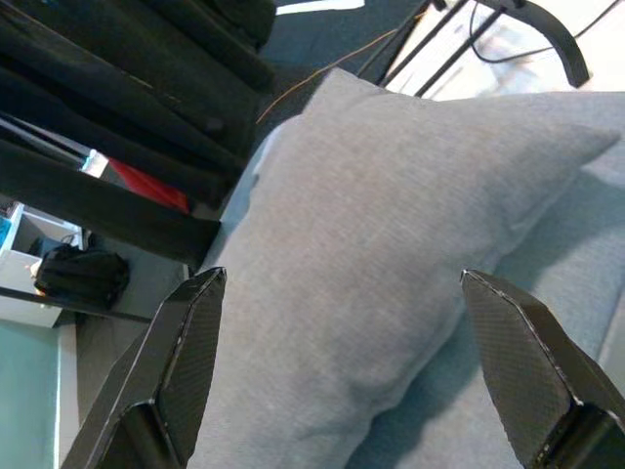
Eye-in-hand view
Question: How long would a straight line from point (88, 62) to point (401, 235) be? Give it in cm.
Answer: Straight line: 49.1 centimeters.

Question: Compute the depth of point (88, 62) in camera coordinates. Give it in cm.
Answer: The camera is 49.8 centimeters from point (88, 62).

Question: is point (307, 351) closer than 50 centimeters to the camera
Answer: Yes

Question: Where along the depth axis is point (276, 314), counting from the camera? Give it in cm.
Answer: The camera is 23.2 centimeters from point (276, 314).

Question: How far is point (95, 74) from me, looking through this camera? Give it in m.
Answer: Approximately 0.501 meters.

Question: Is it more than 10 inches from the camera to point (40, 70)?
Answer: Yes

